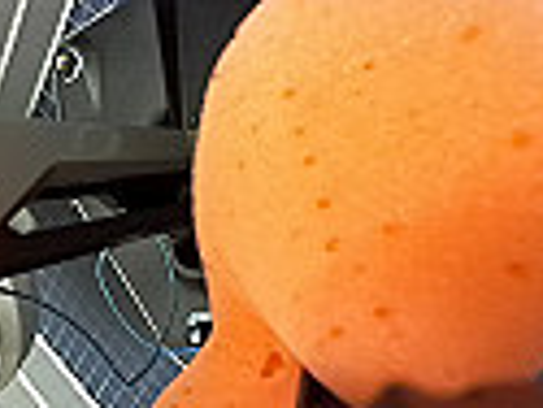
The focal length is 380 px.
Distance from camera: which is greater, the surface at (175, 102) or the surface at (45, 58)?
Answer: the surface at (45, 58)
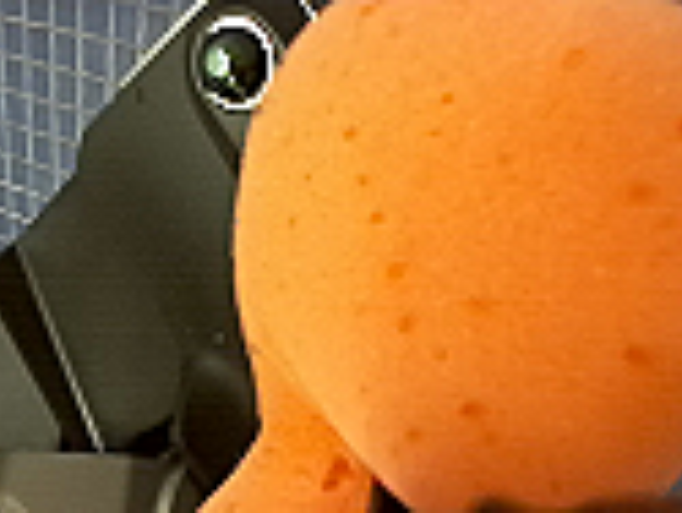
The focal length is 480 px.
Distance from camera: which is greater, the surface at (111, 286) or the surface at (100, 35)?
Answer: the surface at (100, 35)
